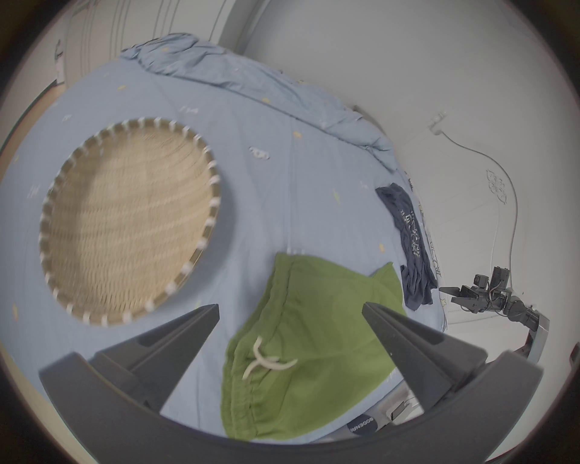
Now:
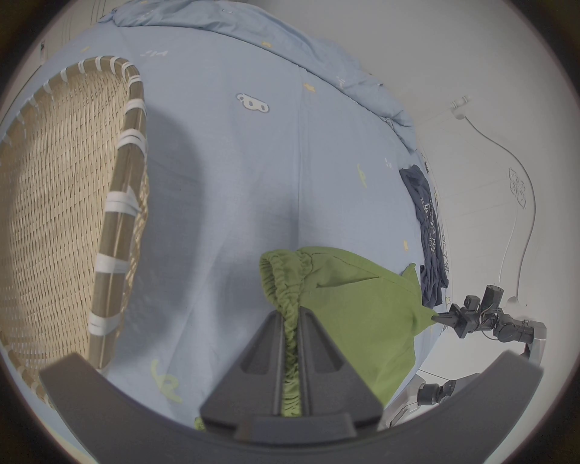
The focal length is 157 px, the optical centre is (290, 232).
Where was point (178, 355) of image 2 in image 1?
[257, 246]
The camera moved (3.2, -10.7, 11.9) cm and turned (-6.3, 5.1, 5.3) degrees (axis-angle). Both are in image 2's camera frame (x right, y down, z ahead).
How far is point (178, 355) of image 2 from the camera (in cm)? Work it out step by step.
In image 1: (257, 246)
Lens distortion: too large to triangulate
Depth ≈ 9.5 cm
